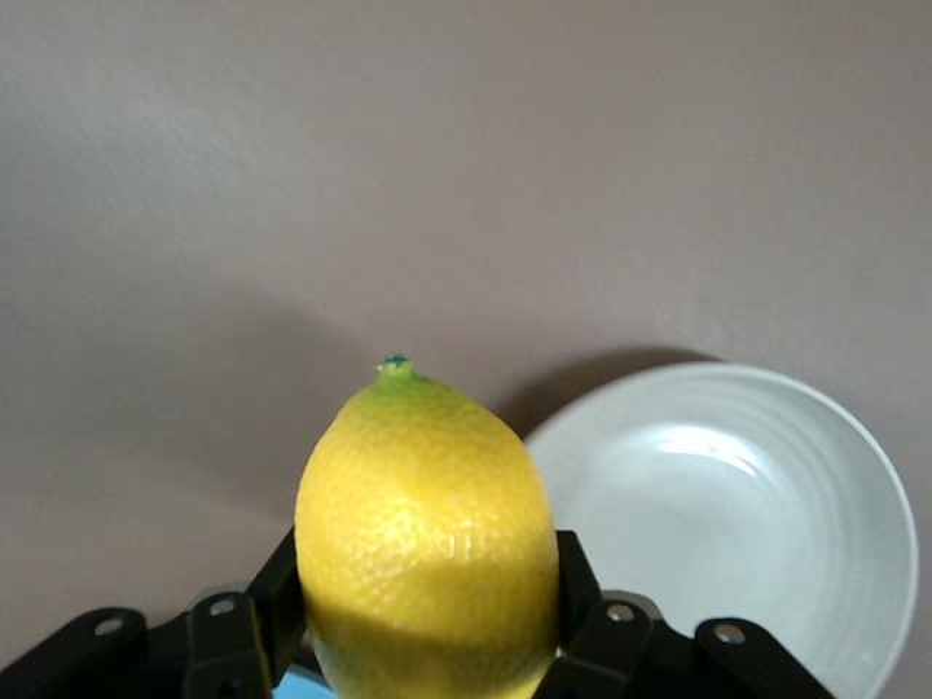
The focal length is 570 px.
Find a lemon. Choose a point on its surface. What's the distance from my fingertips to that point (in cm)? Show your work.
Where the fingertips would meet: pixel (435, 569), depth ≈ 16.4 cm
Lemon: pixel (425, 539), depth ≈ 11.5 cm
Ahead = object depth − fingertip depth = 11.5 − 16.4 = -4.9 cm
Right of the fingertips ≈ 0.1 cm
Down from the fingertips ≈ -2.5 cm
Distance = √(ahead² + right² + down²) = √((-4.9)² + 0.1² + (-2.5)²) = 5.5 cm
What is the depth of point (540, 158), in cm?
22.1
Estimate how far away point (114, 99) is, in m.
0.20
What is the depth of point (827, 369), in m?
0.25
